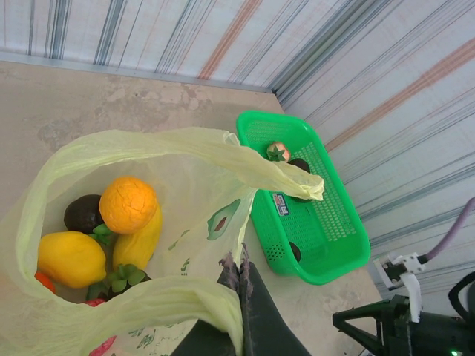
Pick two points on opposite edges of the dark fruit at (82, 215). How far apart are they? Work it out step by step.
Real size ≈ 4.9 cm
Opposite edges: (80, 197), (85, 233)
Size in the image = √((85 - 80)² + (233 - 197)²) = 36 px
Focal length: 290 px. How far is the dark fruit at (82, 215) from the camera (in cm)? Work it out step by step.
Distance from the camera = focal length · real size / size in the image = 290 · 4.9 / 36 = 39.5 cm
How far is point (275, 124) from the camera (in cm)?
69.2
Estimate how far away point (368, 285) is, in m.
0.73
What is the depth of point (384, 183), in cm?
75.9
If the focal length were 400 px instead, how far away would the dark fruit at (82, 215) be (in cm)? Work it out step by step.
Distance from the camera = focal length · real size / size in the image = 400 · 4.9 / 36 = 54.4 cm
